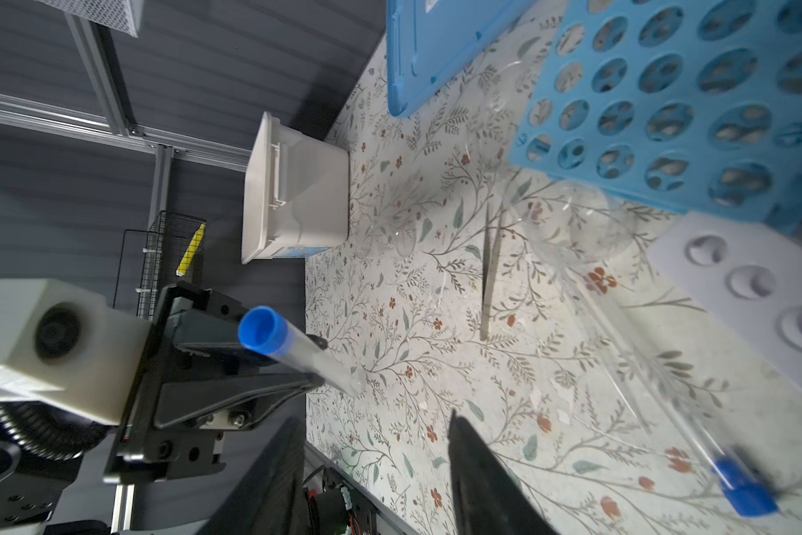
> What planar move lines the claw up with the blue many-holed plastic rack at pixel x=672, y=112, no forward motion? Round it.
Right by 14 cm / up by 8 cm.
> How far in front of the end effector tip, along its axis, is the blue many-holed plastic rack at pixel x=672, y=112? Round it.
9 cm.
